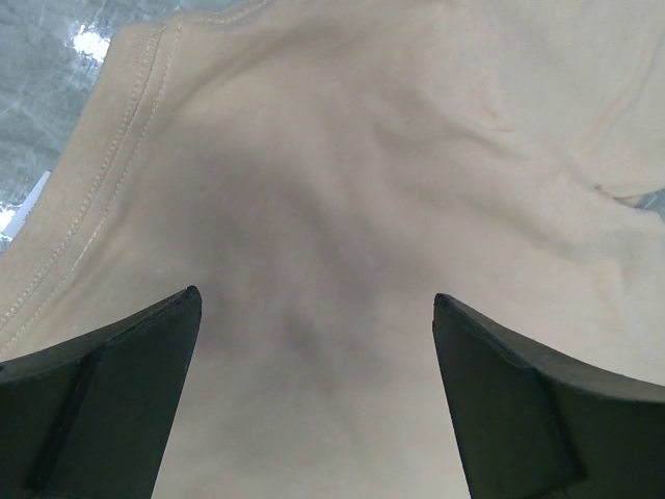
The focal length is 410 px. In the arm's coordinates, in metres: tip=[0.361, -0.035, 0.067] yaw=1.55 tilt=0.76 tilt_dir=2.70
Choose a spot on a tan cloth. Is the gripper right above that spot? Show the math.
Tan cloth: pixel (328, 163)
Where the gripper would land: (279, 266)
Gap right in the image ≈ 0.024 m
Gap up in the image ≈ 0.050 m
Image right, in the arm's axes = (cos(yaw), sin(yaw)) = (cos(1.55), sin(1.55)) = (0.021, 1.000)
Image up, in the arm's axes = (-sin(yaw), cos(yaw)) = (-1.000, 0.021)
Move = gap right · image right + gap up · image up = 0.024 · (0.021, 1.000) + 0.050 · (-1.000, 0.021) = (-0.049, 0.025) m
Target = tip + move = (0.361, -0.035) + (-0.049, 0.025) = (0.312, -0.010) m
Distance to move = √((-0.049)² + 0.025²) = 0.055 m
Lined up (within 0.02 m)? 0.055 ≥ 0.02, so no
